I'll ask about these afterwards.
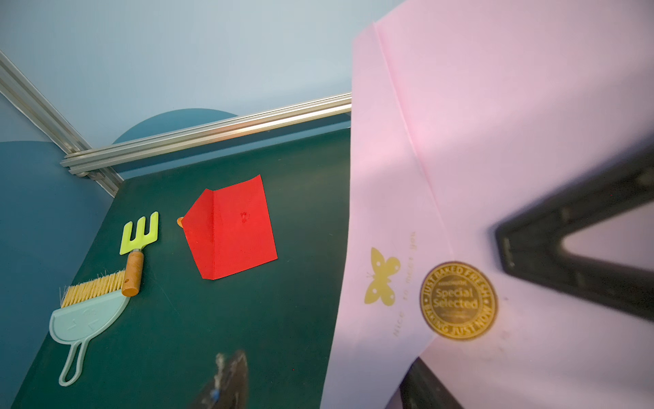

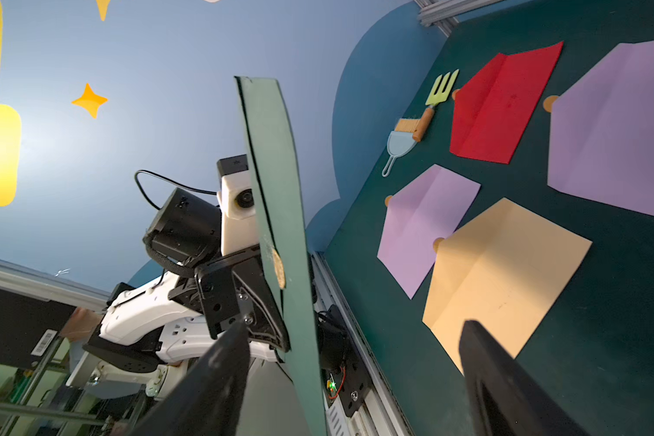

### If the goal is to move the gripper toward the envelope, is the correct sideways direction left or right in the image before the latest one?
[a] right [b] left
[a] right

